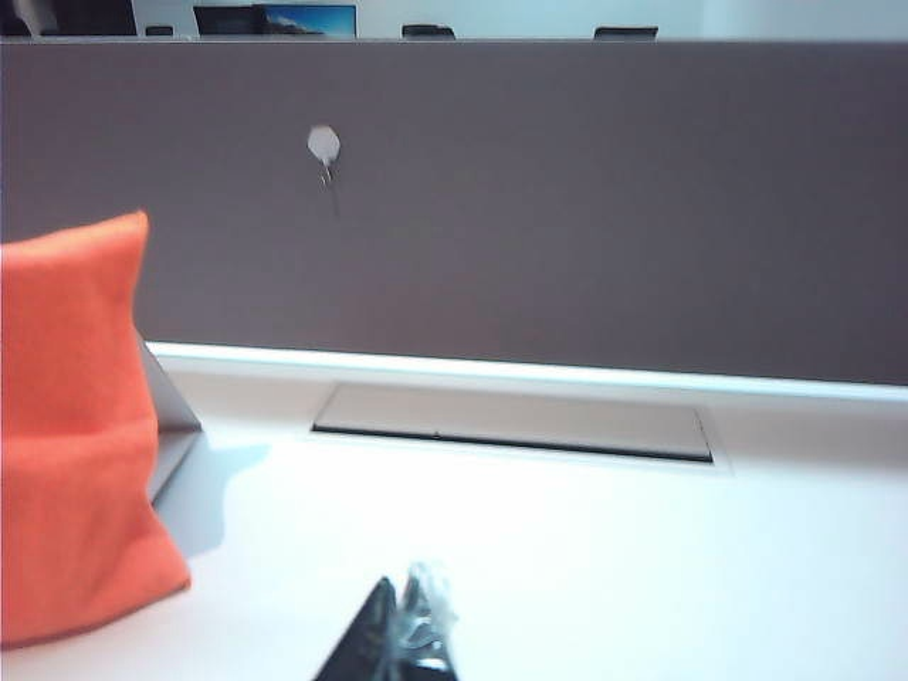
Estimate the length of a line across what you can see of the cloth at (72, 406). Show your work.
Actual span ~ 24.7 cm
Edges: (52, 235), (98, 626)
Apparent span = sqrt((98 - 52)**2 + (626 - 235)**2) = 394 px
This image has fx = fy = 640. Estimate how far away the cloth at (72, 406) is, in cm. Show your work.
Distance = focal length * actual span / apparent span = 640 * 24.7 / 394 = 40.1 cm
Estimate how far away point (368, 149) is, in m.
0.615
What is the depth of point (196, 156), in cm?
64.0
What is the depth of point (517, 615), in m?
0.416
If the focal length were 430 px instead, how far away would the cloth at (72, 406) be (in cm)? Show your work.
Distance = focal length * actual span / apparent span = 430 * 24.7 / 394 = 27.0 cm
